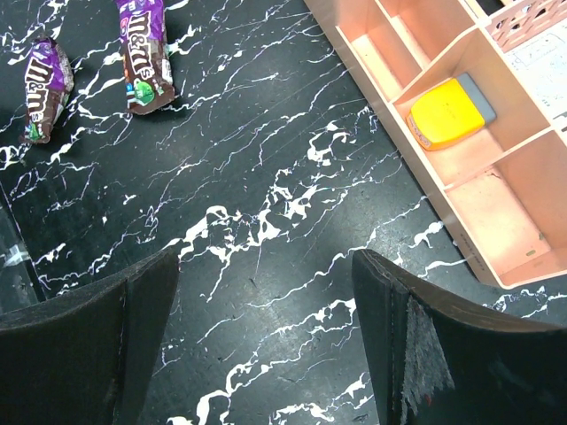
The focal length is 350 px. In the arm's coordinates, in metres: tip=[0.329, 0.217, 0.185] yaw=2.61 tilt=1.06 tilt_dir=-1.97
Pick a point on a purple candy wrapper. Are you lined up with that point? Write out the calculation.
Purple candy wrapper: at (48, 79)
Spot straight below the gripper: (310, 265)
Gap right in the image ~ -0.279 m
Gap up in the image ~ 0.199 m
Image right, in the arm's axes = (cos(yaw), sin(yaw)) = (cos(2.61), sin(2.61)) = (-0.862, 0.507)
Image up, in the arm's axes = (-sin(yaw), cos(yaw)) = (-0.507, -0.862)
Move = gap right * image right + gap up * image up = -0.279 * (-0.862, 0.507) + 0.199 * (-0.507, -0.862) = (0.140, -0.313) m
New position = tip + move = (0.329, 0.217) + (0.140, -0.313) = (0.469, -0.096) m
Length of the move = sqrt(0.140**2 + (-0.313)**2) = 0.343 m
Lined up (within 0.02 m)? 0.343 >= 0.02, so no
